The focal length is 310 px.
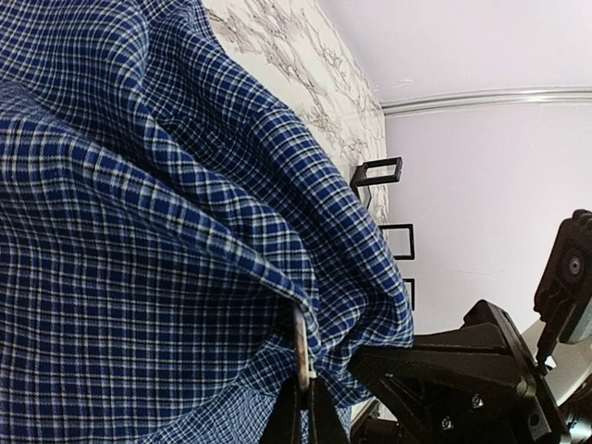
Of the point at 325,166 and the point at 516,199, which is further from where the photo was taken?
the point at 516,199

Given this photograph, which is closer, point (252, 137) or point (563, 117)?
point (252, 137)

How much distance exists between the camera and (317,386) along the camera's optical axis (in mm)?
83

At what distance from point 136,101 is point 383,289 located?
11.4 cm

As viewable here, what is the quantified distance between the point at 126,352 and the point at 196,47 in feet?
0.45

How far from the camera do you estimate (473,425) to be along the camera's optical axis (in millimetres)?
112

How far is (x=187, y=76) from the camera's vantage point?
0.13m

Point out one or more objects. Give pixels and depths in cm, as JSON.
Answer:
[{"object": "garment", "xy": [139, 230], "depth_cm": 9.7}, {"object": "brooch", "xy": [301, 344], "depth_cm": 9.1}]

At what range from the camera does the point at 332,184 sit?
4.75 inches

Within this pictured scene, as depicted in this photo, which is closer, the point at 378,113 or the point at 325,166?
the point at 325,166

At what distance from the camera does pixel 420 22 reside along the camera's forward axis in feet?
1.58

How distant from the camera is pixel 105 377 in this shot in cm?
9.1

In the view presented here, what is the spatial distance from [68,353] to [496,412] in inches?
6.96

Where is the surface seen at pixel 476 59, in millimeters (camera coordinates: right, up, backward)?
(394, 379, -559)

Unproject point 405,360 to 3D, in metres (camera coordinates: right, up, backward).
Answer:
(0.044, -0.056, -0.119)

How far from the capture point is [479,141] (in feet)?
2.29

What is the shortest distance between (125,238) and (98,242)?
0.01m

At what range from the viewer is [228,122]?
13.3cm
